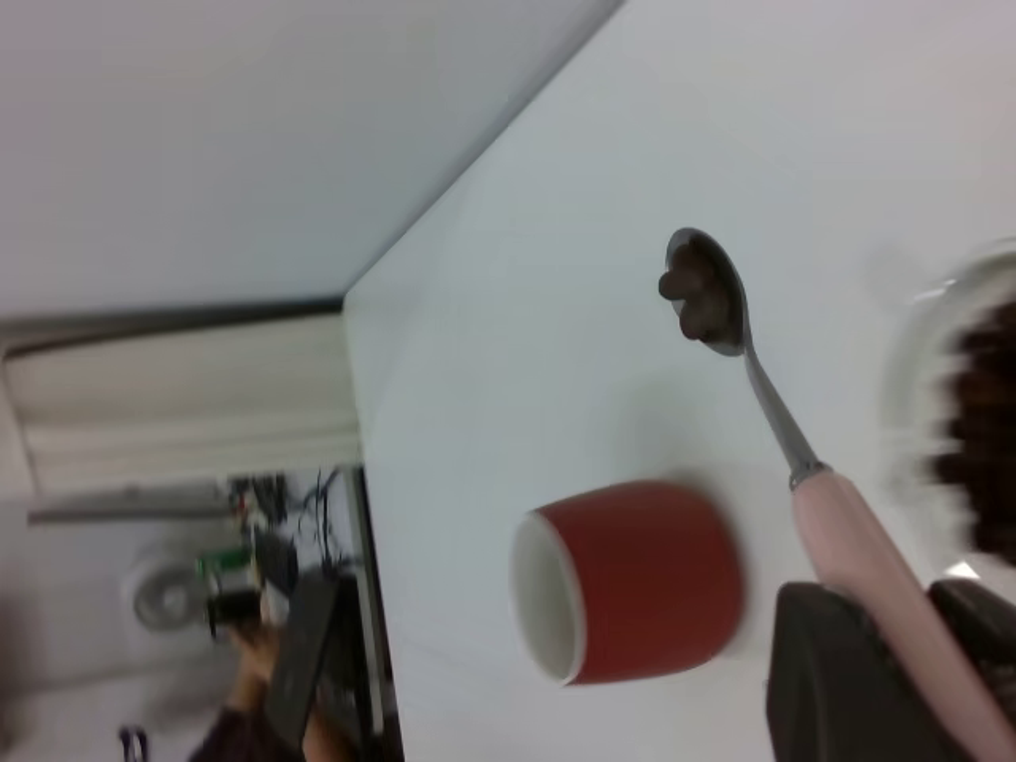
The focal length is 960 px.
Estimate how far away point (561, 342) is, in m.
0.580
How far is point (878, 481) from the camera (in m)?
0.360
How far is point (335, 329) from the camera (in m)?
1.050
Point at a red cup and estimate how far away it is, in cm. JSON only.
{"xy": [627, 580], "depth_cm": 41.3}
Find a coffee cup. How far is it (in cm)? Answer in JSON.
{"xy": [659, 580], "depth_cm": 41.9}
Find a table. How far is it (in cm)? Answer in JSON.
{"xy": [635, 175], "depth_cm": 48.1}
